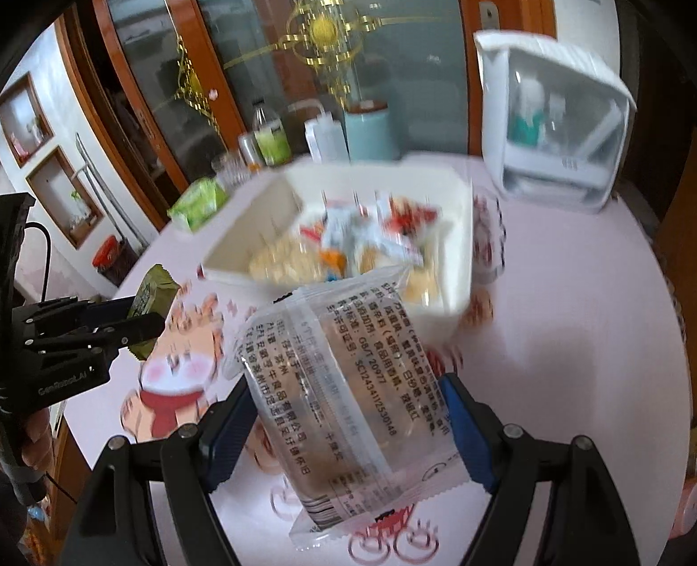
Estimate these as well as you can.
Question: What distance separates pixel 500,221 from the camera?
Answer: 0.382m.

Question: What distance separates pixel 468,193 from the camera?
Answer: 0.328m.

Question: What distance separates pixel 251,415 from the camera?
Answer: 0.095m.

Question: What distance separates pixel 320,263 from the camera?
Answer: 0.336m.

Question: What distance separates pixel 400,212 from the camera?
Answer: 0.318m.

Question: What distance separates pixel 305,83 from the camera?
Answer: 0.533m.

